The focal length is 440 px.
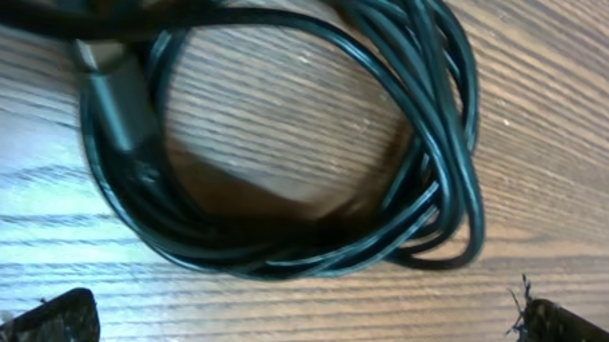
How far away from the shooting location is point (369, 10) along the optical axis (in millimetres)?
129

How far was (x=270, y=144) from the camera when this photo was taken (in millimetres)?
148

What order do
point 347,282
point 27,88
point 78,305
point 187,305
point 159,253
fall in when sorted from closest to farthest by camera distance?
point 78,305 < point 27,88 < point 159,253 < point 187,305 < point 347,282

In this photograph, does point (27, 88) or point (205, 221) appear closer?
point (27, 88)

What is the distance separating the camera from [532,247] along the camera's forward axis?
0.221m

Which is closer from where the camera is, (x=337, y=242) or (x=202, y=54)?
(x=202, y=54)

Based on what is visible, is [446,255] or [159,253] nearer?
[159,253]

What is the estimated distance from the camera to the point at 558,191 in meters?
0.206

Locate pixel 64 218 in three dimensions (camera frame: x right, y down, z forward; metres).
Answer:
(-0.076, 0.015, 0.139)

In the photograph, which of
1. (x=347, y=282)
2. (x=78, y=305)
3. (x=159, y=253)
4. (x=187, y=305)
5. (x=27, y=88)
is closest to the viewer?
(x=78, y=305)

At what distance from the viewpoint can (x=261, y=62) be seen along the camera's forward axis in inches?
5.26

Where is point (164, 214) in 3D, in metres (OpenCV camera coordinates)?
(-0.044, 0.014, 0.140)

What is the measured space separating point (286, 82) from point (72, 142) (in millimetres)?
66

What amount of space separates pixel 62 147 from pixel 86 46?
3.5cm

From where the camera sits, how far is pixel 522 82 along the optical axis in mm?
167

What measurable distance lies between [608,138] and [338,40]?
15.0cm

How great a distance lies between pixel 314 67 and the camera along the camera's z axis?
13.9 centimetres

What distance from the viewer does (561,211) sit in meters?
0.215

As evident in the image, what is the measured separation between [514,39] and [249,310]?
0.149 meters

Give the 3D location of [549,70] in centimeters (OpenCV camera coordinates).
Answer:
(9.8, -4.0, 16.9)

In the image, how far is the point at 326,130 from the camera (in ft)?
0.498

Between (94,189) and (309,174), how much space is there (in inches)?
2.80
